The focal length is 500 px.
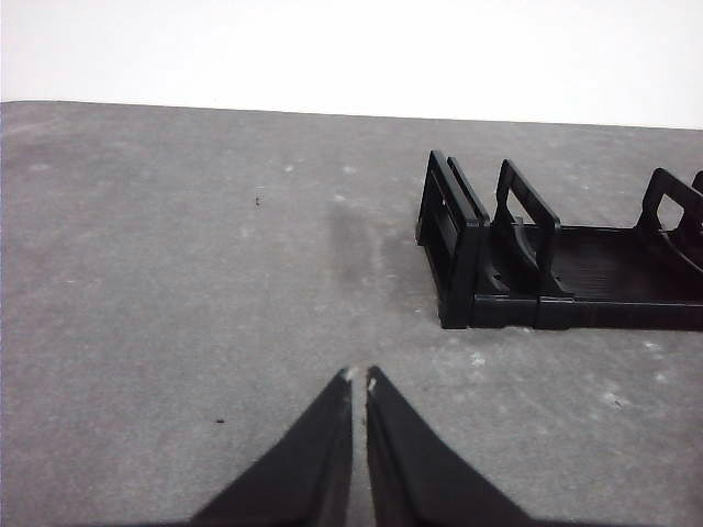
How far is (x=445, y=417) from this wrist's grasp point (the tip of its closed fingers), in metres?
0.16

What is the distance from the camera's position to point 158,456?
9.20 inches

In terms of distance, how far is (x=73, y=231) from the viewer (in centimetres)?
39.2

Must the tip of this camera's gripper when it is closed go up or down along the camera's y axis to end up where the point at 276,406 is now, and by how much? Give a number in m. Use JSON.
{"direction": "down", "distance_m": 0.046}

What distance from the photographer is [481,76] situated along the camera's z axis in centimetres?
70.8

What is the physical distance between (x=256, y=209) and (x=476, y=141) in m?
0.34

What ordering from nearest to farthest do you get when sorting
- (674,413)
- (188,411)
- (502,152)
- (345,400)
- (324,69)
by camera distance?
(345,400), (188,411), (674,413), (502,152), (324,69)

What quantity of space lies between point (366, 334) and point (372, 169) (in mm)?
277

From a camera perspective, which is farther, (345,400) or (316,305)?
(316,305)

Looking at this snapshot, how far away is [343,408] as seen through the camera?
100 millimetres

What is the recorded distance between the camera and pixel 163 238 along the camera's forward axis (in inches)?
15.45

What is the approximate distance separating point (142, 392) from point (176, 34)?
0.54 metres

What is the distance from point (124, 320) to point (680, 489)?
1.037 feet

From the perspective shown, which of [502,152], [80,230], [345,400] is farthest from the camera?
[502,152]

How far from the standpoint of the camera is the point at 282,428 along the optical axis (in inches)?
9.90

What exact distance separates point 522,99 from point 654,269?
413 millimetres

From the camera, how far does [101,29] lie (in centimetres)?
63.1

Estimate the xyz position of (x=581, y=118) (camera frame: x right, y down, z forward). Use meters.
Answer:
(0.335, -0.221, 0.757)

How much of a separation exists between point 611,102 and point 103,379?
0.76 meters

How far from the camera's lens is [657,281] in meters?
0.39

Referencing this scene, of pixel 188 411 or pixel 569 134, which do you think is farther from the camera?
pixel 569 134

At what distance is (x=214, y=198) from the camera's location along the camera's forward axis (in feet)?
1.51

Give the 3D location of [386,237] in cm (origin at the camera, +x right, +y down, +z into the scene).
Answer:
(2.2, -2.2, 42.2)

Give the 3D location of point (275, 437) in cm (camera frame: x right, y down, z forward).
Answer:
(-4.2, 8.6, 24.7)

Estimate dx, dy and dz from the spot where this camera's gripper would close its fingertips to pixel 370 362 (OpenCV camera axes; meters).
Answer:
(0.006, 0.029, 0.171)

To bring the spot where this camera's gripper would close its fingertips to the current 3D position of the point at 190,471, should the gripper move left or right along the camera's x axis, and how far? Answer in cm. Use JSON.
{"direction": "left", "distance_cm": 7.8}
